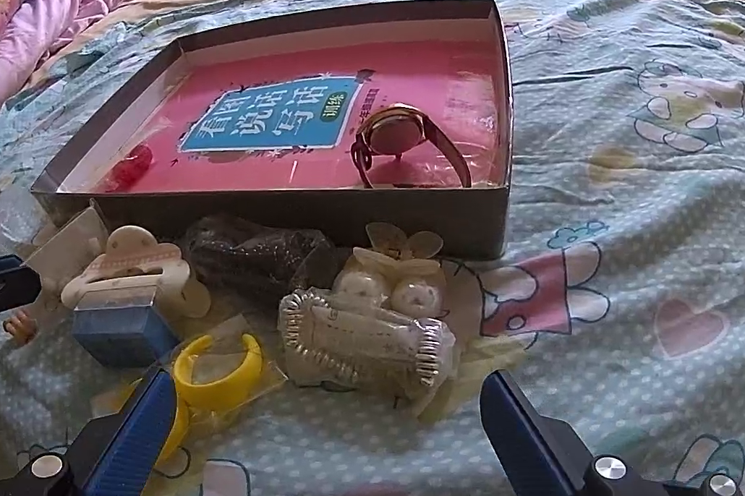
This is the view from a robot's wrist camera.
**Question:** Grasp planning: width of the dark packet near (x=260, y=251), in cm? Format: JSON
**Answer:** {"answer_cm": 3.2}

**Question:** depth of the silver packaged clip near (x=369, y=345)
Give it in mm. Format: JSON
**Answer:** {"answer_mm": 153}

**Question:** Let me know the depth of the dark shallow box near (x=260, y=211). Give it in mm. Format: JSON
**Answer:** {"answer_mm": 197}

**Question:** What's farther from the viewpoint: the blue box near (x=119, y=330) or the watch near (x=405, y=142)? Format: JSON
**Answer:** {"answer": "watch"}

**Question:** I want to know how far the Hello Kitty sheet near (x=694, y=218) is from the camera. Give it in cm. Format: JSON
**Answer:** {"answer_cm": 16.0}

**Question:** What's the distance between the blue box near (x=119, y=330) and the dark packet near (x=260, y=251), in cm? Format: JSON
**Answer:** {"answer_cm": 7.0}

